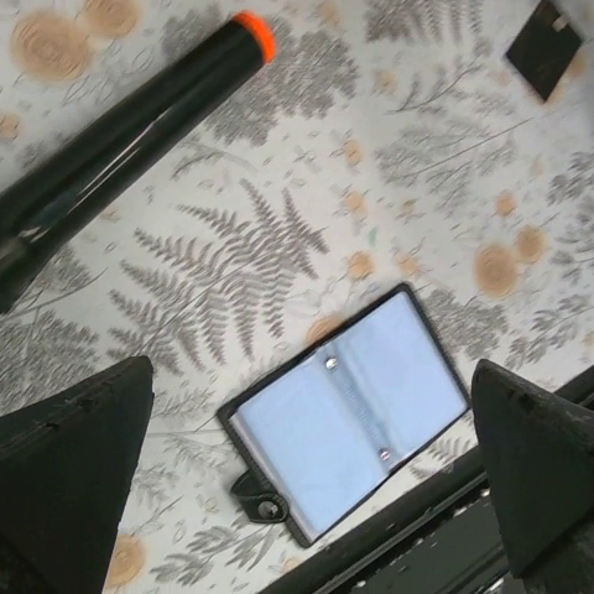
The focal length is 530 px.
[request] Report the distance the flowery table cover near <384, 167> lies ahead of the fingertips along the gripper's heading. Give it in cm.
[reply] 23 centimetres
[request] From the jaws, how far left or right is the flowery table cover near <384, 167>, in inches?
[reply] 2 inches to the right
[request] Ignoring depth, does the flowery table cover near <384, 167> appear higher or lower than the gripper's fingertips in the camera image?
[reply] higher
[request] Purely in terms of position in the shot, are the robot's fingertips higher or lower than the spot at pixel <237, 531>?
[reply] higher
